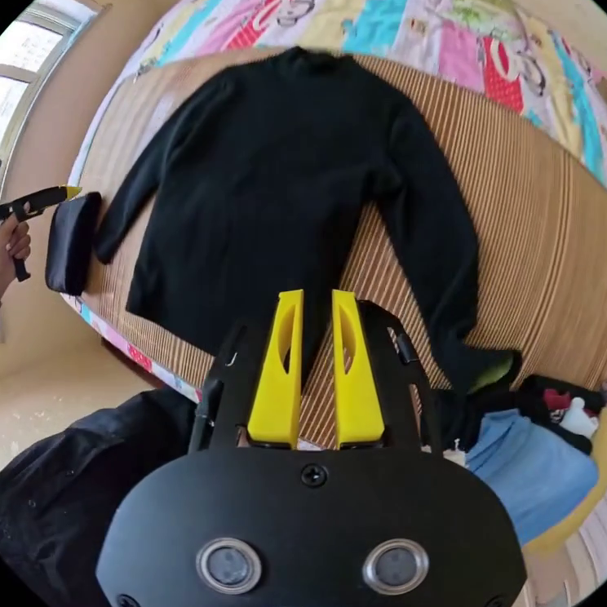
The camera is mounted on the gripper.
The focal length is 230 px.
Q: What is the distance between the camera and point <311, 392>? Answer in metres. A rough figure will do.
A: roughly 0.47 m
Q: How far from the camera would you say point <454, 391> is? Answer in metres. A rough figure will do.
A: roughly 0.39 m
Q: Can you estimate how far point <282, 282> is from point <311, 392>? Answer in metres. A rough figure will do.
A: roughly 0.24 m
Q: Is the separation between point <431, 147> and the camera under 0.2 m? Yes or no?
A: no
